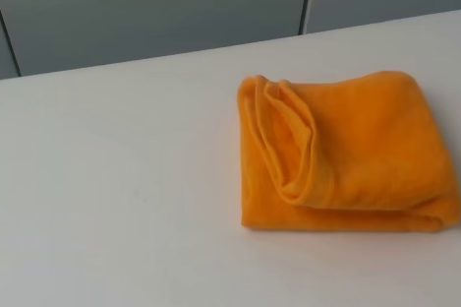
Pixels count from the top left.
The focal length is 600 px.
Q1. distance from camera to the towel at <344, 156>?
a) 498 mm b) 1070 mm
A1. a)

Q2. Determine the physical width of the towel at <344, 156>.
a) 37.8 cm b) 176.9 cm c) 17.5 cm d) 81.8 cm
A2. c)

